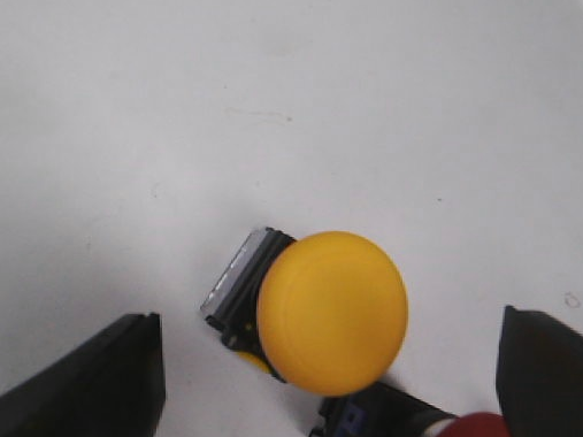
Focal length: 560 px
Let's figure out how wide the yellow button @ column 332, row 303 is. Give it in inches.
1.5 inches
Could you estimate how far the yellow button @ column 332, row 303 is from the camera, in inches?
5.3 inches
